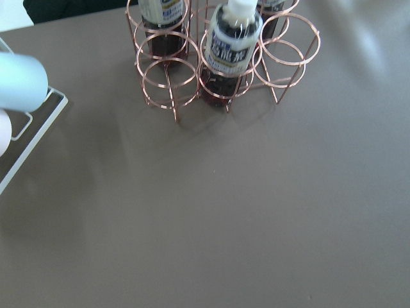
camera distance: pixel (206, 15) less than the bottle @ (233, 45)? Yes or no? No
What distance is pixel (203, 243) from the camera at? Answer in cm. Roughly 41.8 centimetres
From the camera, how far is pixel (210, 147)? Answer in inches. Roughly 17.9 inches
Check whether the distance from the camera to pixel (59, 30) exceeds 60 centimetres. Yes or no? No
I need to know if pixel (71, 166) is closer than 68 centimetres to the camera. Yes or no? Yes
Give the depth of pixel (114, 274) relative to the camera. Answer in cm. Roughly 40.1 centimetres
